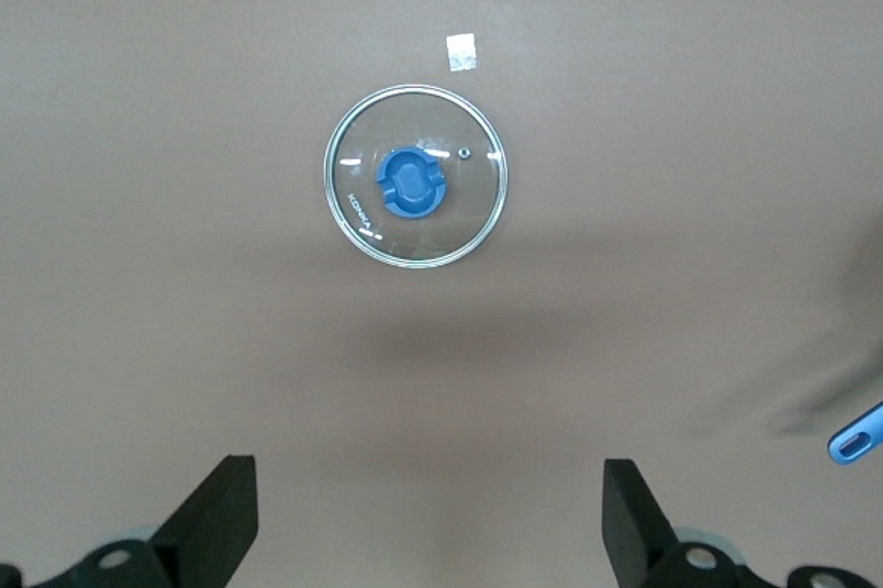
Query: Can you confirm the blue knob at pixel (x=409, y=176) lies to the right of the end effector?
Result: No.
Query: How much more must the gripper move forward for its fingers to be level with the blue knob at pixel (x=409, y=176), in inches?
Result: Looking down the gripper's axis, the fingertips are behind the blue knob at pixel (x=409, y=176) by 13.6 in.
